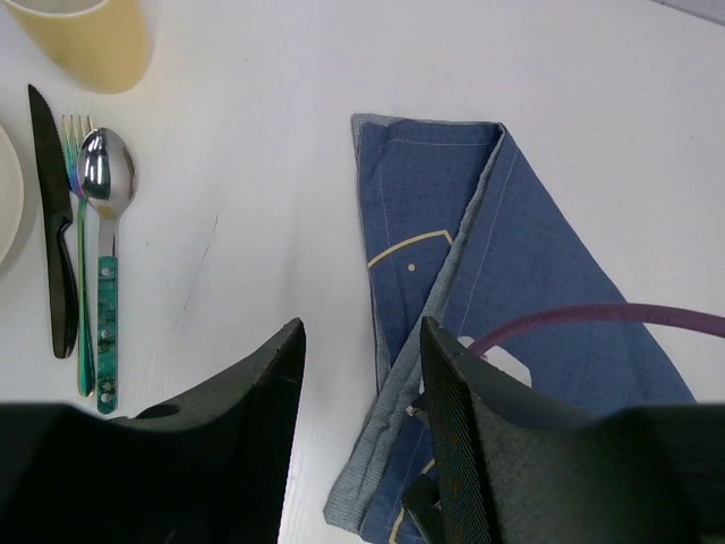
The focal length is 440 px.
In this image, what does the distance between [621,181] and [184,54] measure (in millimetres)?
449

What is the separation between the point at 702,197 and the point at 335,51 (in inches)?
17.00

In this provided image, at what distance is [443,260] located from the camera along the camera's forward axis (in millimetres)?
394

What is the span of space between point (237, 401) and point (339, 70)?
39.4 centimetres

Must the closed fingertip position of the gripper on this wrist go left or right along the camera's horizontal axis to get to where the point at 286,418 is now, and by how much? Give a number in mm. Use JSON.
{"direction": "left", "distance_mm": 18}

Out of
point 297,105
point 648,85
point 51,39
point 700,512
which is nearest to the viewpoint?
point 700,512

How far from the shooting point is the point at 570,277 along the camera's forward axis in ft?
1.371

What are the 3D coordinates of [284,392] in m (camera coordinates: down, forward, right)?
(0.031, 0.113, -0.020)

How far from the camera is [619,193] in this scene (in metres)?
0.455

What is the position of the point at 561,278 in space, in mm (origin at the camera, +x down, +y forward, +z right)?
(6, 415, 190)

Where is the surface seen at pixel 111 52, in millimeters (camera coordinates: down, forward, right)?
(-159, 317, -183)

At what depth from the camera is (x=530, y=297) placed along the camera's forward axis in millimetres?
404

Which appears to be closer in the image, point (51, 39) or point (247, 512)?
point (247, 512)

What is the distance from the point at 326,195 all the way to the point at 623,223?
30.9cm

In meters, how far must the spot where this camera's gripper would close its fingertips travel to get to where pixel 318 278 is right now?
0.222

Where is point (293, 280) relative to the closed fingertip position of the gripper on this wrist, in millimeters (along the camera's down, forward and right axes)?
(-11, 215, -55)

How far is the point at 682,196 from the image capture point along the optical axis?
47.5cm

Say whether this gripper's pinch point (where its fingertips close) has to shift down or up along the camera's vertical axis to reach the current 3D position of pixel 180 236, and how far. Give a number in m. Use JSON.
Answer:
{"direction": "up", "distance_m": 0.046}

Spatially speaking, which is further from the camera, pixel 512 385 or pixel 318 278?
pixel 318 278

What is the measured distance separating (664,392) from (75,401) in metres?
0.499

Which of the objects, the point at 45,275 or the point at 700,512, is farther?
the point at 45,275

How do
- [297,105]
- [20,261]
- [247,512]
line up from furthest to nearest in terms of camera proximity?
[297,105], [20,261], [247,512]

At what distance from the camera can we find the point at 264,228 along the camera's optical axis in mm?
367

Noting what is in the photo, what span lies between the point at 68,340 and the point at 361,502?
25.1cm

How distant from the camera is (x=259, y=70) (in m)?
0.394

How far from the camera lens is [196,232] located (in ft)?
1.163

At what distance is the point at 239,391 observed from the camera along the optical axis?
85 mm
